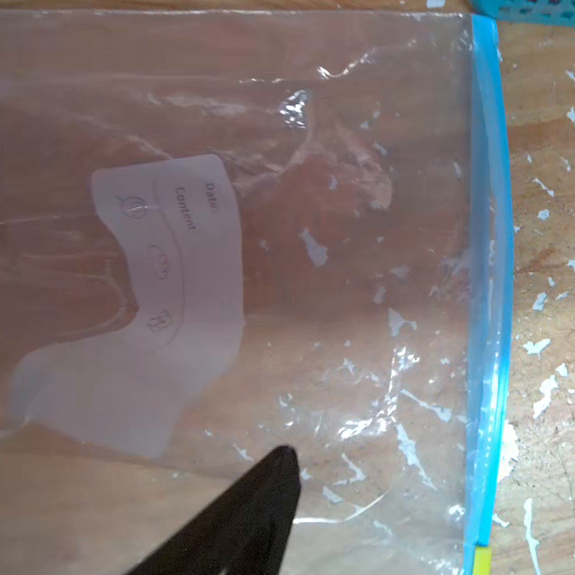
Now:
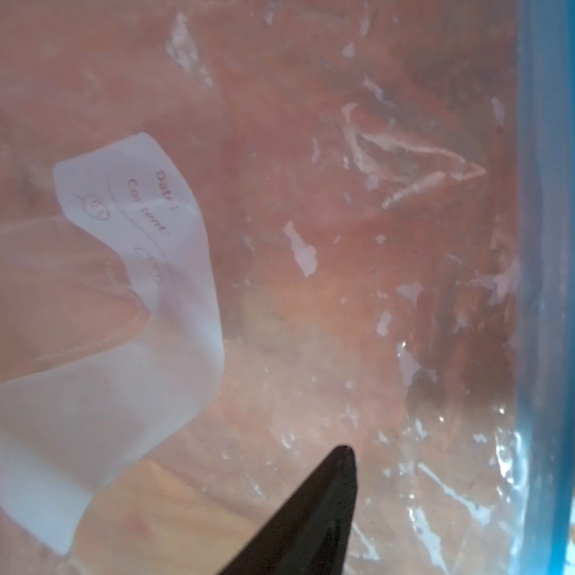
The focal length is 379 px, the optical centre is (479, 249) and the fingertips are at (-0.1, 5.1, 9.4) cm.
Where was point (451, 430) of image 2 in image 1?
[425, 360]
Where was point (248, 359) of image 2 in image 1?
[252, 337]
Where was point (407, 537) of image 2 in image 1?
[390, 449]
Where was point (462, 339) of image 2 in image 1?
[434, 299]
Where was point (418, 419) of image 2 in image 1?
[401, 358]
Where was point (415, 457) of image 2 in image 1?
[399, 386]
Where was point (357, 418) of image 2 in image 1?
[353, 367]
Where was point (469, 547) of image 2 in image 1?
[436, 442]
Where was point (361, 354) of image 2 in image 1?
[359, 319]
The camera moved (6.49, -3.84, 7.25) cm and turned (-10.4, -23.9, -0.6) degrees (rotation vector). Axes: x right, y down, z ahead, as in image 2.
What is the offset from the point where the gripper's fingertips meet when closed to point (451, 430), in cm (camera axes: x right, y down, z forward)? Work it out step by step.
Match in image 1: (425, 360)
Lens distortion: small
Corrected for the turn = (425, 360) rotated by (10.4, 23.9, 0.6) degrees = (585, 290)
Disparity in y = 290 − 430 = -140 px
Pixels from centre = 290 − 249 = 41 px
Depth = (focal length × move down − pixels from centre × move ahead) / disparity = (379 × (-3.84) − 41 × 7.25) / (-140) = (-1455.36 − 297.25) / (-140) = -1752.61 / (-140) = 12.5 cm
Right of the camera ≈ -0.9 cm
Down from the camera ≈ 5.6 cm
From the fingertips = (right, down, depth) − fingertips = (-0.9, 5.6, 12.5) − (-0.1, 5.1, 9.4) = (-0.8, 0.5, 3.1) cm
Between the fingers? no
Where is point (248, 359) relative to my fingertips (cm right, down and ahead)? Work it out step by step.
Match in image 1: (252, 337)
Lens distortion: small
Corrected for the turn = (252, 337) rotated by (10.4, 23.9, 0.6) degrees = (435, 258)
Disparity in x = 435 − 248 = 187 px
Pixels from centre = 435 − 479 = -44 px
Depth = (focal length × move right − pixels from centre × move ahead) / disparity = (379 × 6.49 − (-44) × 7.25) / 187 = (2459.71 − (-319)) / 187 = 2778.71 / 187 = 14.9 cm
Right of the camera ≈ -9.1 cm
Down from the camera ≈ 4.1 cm
From the fingertips = (right, down, depth) − fingertips = (-9.1, 4.1, 14.9) − (-0.1, 5.1, 9.4) = (-9.0, -1.0, 5.5) cm
Between the fingers? no
